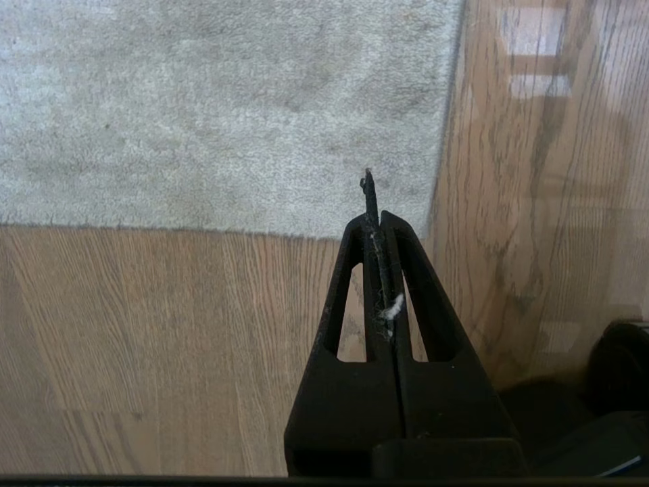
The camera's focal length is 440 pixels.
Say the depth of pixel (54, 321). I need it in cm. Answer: roughly 56 centimeters
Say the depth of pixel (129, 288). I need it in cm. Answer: roughly 53 centimeters
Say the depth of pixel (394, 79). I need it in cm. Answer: roughly 41 centimeters
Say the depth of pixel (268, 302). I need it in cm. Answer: roughly 53 centimeters
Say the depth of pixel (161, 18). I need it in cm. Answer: roughly 41 centimeters
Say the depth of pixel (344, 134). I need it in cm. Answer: roughly 43 centimeters
